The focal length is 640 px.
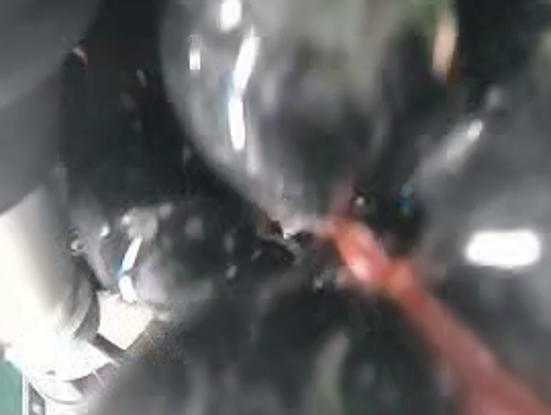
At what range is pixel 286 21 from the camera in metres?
0.063

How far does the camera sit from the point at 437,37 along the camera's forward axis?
61mm

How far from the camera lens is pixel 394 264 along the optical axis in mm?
65

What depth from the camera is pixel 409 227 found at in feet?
0.220

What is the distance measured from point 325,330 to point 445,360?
1.1 cm

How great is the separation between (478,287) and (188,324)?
0.025 metres

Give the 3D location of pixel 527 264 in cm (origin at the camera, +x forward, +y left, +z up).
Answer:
(5.7, -2.0, -0.4)

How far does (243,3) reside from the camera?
0.064m

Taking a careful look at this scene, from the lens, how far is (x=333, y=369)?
54 millimetres

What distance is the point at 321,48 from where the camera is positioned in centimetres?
6.2

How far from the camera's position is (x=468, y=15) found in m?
0.073

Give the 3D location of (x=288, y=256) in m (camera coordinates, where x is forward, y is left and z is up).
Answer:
(0.089, -0.002, -0.007)

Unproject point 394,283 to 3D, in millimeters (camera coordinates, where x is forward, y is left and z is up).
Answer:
(65, -11, -7)

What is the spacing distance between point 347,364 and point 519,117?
0.083 feet

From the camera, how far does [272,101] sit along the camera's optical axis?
0.067m
